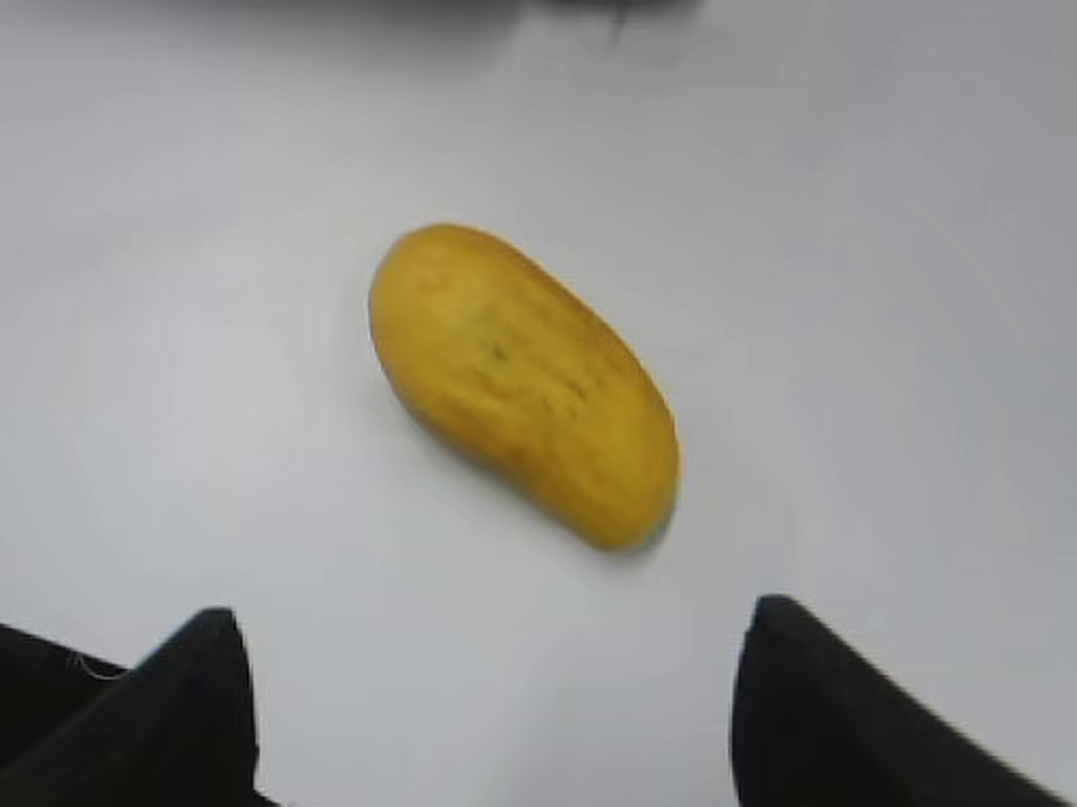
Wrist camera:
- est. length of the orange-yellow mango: 0.112 m
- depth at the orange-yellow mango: 0.295 m
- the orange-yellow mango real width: 0.056 m
